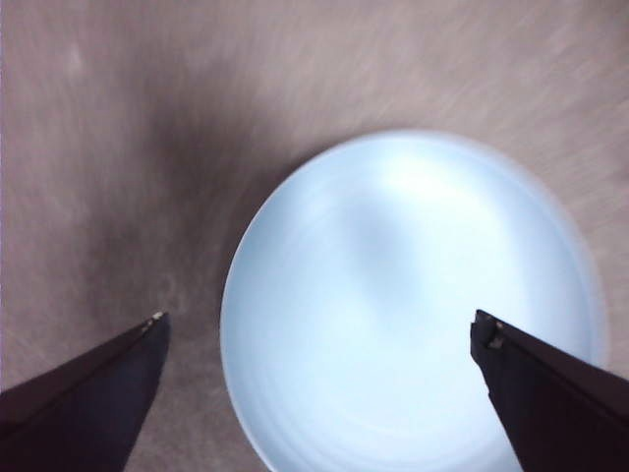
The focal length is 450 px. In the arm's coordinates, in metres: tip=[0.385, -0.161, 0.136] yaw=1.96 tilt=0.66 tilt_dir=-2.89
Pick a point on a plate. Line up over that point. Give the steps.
Plate: at (368, 263)
Where the gripper would land: (301, 359)
Error right in the image ~ 0.039 m
Error up in the image ~ 0.053 m
Image right, in the arm's axes = (cos(yaw), sin(yaw)) = (cos(1.96), sin(1.96)) = (-0.379, 0.925)
Image up, in the arm's axes = (-sin(yaw), cos(yaw)) = (-0.925, -0.379)
Move = error right * image right + error up * image up = 0.039 * (-0.379, 0.925) + 0.053 * (-0.925, -0.379) = (-0.064, 0.016) m
New position = tip + move = (0.385, -0.161) + (-0.064, 0.016) = (0.321, -0.145) m
Length of the move = sqrt((-0.064)**2 + 0.016**2) = 0.066 m
Lined up before moving (within 0.02 m)? 0.066 >= 0.02, so no
